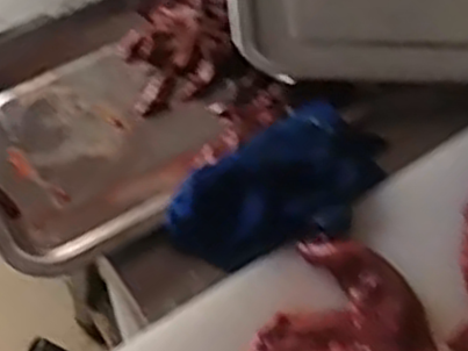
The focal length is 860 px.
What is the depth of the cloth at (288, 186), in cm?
60.9
